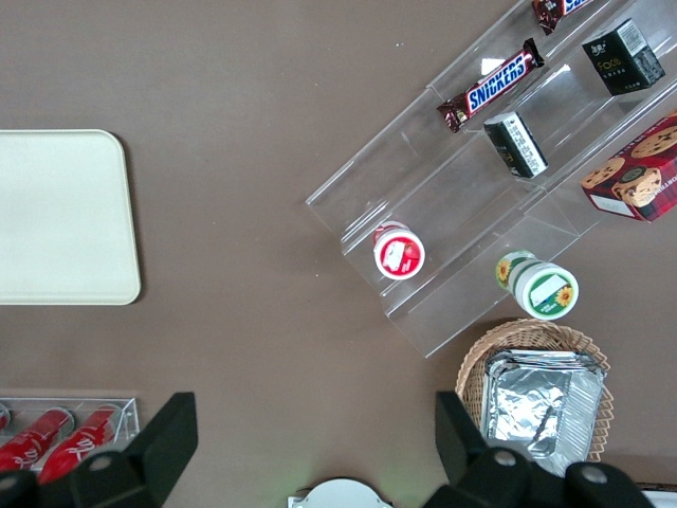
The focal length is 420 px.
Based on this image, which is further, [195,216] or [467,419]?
[195,216]

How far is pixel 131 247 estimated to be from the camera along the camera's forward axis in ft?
1.998

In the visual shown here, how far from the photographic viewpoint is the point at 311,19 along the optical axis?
530mm

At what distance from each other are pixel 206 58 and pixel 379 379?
1.699ft

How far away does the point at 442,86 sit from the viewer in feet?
1.784

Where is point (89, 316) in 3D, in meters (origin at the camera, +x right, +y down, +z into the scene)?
(-0.388, 0.100, 0.641)

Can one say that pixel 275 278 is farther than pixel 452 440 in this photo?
Yes

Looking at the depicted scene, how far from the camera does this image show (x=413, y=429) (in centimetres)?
67.6

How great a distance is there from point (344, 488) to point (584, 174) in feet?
1.963

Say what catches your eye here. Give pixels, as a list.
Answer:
- cream-white tray (58,217)

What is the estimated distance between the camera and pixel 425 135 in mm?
562

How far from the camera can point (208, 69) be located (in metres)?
0.548

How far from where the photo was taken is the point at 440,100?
21.56 inches

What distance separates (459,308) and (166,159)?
0.450 m

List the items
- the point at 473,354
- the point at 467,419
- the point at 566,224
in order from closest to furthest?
the point at 467,419 < the point at 566,224 < the point at 473,354

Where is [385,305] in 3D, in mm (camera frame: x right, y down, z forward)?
(60, 80, 617)

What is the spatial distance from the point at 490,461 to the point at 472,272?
506mm

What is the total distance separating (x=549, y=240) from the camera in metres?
0.527
